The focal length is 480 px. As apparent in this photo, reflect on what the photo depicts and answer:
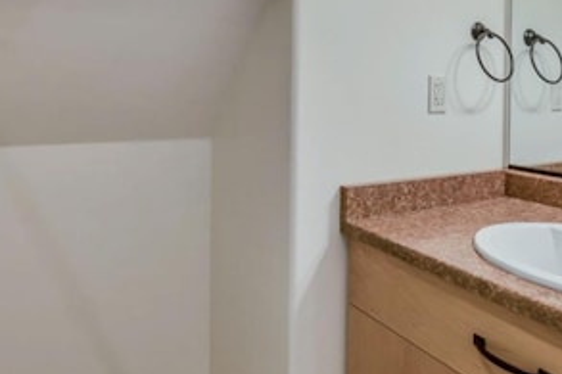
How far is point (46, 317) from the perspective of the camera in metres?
1.78

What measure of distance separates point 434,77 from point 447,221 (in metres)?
0.44

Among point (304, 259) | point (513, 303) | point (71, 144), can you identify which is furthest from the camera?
point (71, 144)

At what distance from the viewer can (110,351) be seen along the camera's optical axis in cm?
188

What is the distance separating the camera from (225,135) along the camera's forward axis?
1.72m

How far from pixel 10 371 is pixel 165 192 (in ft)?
2.28

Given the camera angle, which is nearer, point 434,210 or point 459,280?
point 459,280

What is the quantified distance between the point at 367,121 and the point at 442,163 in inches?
12.7

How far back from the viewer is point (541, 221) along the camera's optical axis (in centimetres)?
127

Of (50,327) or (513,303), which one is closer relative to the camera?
(513,303)

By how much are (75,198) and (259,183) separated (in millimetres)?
654

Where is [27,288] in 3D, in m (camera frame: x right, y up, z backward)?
(-0.78, -0.30, -1.74)

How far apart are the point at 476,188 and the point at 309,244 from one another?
0.61 metres

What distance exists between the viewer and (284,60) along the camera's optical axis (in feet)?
4.12

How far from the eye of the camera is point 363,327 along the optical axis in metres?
1.35

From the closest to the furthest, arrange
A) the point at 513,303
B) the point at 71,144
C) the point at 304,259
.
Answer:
the point at 513,303
the point at 304,259
the point at 71,144

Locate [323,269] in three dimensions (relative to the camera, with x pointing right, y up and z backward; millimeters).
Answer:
(130, -217, -1375)

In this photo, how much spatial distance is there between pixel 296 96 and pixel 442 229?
0.51 m

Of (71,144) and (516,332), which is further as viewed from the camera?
(71,144)

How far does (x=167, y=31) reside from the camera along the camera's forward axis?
53.5 inches

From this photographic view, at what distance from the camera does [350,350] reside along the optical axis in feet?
4.68

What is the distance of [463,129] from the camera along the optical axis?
1478 millimetres

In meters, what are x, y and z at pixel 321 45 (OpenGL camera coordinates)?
(0.11, 0.38, -1.23)
